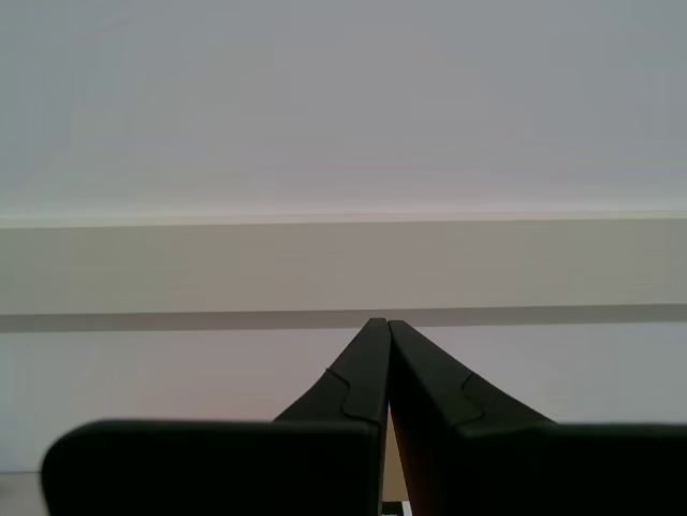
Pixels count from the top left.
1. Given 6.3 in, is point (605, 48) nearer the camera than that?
nope
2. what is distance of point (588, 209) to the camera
It's about 423 mm away.
